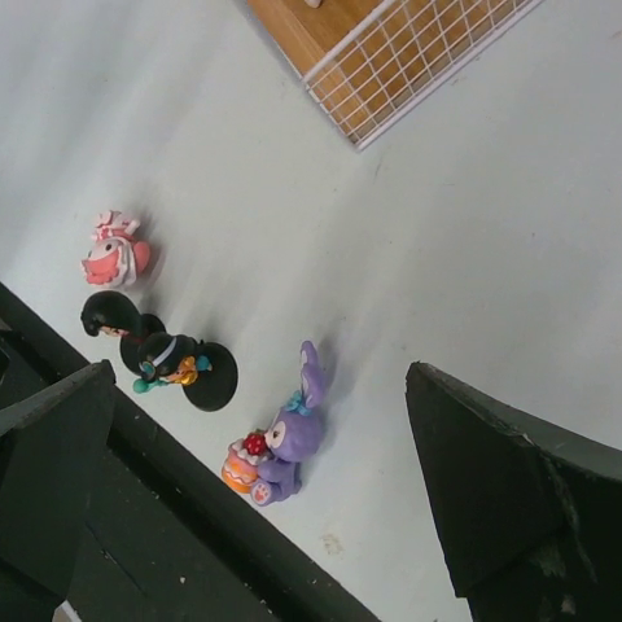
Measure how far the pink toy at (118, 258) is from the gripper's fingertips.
Approx. 242 mm.

